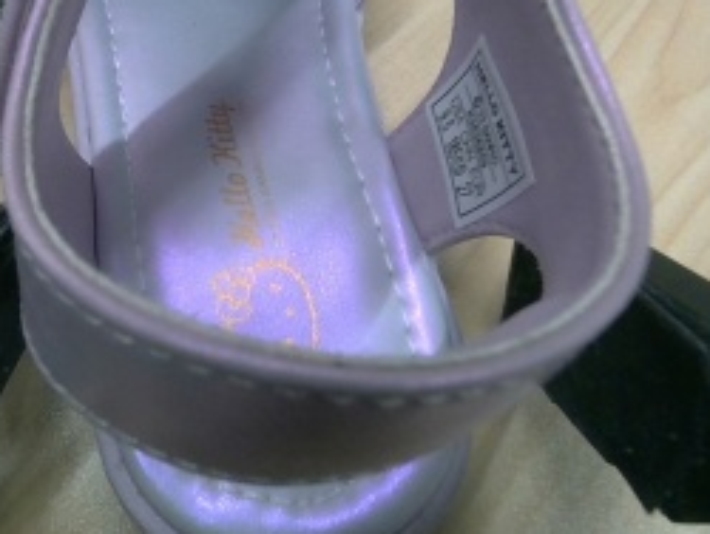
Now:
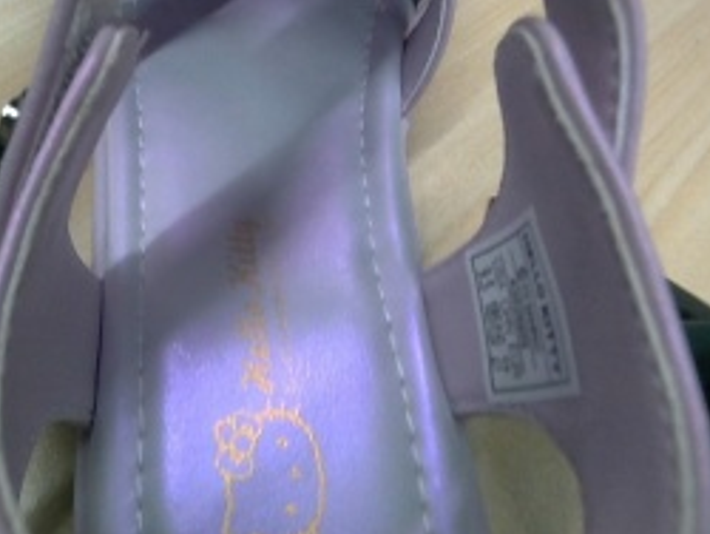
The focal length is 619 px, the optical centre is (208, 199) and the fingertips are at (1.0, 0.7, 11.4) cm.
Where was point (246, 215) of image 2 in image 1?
[220, 101]
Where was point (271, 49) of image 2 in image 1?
out of view
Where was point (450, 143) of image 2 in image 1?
[401, 38]
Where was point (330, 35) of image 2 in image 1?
out of view
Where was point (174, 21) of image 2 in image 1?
out of view
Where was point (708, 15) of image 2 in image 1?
out of view
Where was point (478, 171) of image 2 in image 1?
[428, 62]
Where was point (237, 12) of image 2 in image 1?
out of view
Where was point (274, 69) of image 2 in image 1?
out of view
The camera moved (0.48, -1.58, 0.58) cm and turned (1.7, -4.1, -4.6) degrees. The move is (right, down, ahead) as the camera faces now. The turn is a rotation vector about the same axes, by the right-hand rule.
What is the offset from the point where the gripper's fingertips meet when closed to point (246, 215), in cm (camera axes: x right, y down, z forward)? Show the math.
Match in image 1: (220, 101)
Lens distortion: small
Without the rotation = (220, 101) rotated by (-1.7, 4.1, 4.6) degrees = (271, 122)
Shift in y = 122 - 215 = -93 px
Pixels from centre = 122 - 199 = -77 px
Depth = (focal length × move down - pixels from centre × move ahead) / shift = (619 × (-1.58) - (-77) × 0.58) / (-93) = (-978.02 - (-44.66)) / (-93) = -933.36 / (-93) = 10.0 cm
Right of the camera = (x - centre x) × depth / focal length = (246 - 208) × 10.0 / 619 = 0.6 cm
Down from the camera = (y - centre y) × depth / focal length = (215 - 199) × 10.0 / 619 = 0.3 cm
Offset = (right, down, depth) - fingertips = (0.6, 0.3, 10.0) - (1.0, 0.7, 11.4) = (-0.4, -0.4, -1.4) cm
Is that point where the fingertips would close? yes
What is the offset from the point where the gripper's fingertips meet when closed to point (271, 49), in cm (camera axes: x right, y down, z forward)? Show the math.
Match in image 1: out of view, so can't triangulate
Depth ≈ 10.9 cm
Right of the camera = (x - centre x) × depth / focal length = (271 - 208) × 10.9 / 619 = 1.1 cm
Down from the camera = (y - centre y) × depth / focal length = (49 - 199) × 10.9 / 619 = -2.6 cm
Offset = (right, down, depth) - fingertips = (1.1, -2.6, 10.9) - (1.0, 0.7, 11.4) = (0.1, -3.3, -0.5) cm
Is that point where the fingertips would close? no
